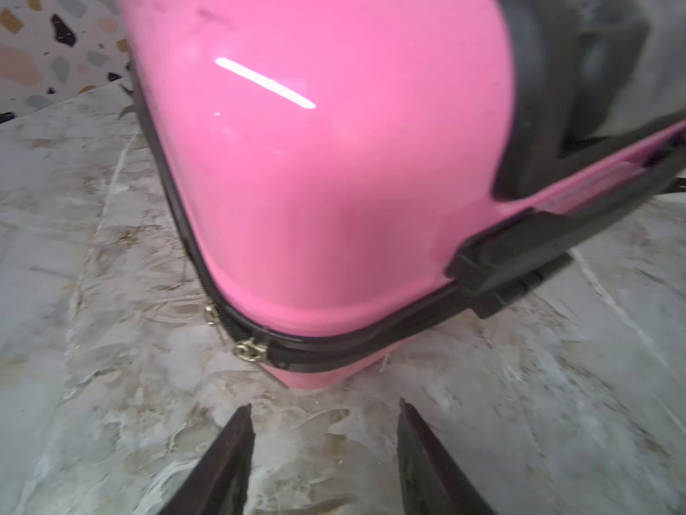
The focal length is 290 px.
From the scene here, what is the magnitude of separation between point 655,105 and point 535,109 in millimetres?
55

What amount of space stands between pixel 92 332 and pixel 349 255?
0.884ft

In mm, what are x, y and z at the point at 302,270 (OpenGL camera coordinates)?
(-14, -4, -98)

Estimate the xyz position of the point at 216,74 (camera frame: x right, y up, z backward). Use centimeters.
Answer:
(-3.2, 4.3, -7.0)

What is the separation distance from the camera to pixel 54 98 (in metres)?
0.481

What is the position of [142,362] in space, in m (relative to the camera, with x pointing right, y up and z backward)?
(-0.166, -0.081, -0.229)

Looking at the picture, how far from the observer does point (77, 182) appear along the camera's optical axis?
0.337 meters

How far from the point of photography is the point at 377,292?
11.7cm

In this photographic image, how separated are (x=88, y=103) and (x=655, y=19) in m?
0.632

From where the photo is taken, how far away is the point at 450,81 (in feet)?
0.242

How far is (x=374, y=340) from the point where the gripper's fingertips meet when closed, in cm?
5.3

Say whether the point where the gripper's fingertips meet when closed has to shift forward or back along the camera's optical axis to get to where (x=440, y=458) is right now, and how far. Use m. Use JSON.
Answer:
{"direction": "back", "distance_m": 0.022}

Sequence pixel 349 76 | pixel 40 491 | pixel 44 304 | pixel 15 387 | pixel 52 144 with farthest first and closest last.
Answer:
pixel 52 144, pixel 44 304, pixel 15 387, pixel 40 491, pixel 349 76

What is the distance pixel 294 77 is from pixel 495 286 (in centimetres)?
11.4

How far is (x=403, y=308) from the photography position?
0.136 meters

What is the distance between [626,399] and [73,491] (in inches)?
16.38

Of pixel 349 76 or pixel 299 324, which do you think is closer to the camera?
pixel 349 76

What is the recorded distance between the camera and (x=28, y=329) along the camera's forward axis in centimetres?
23.4

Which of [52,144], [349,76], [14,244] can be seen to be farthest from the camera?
[52,144]

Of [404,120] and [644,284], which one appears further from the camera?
[644,284]

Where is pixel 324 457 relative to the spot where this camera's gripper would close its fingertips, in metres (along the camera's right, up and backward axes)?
(-0.008, -0.082, -0.110)

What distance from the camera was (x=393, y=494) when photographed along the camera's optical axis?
0.198 m

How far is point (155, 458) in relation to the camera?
19.5 cm

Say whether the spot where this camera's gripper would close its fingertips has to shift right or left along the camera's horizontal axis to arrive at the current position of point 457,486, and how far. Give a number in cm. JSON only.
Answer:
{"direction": "right", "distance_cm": 3.0}

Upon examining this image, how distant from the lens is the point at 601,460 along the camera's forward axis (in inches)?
8.83

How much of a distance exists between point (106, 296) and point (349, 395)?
23.9cm

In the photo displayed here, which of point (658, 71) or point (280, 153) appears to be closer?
point (280, 153)
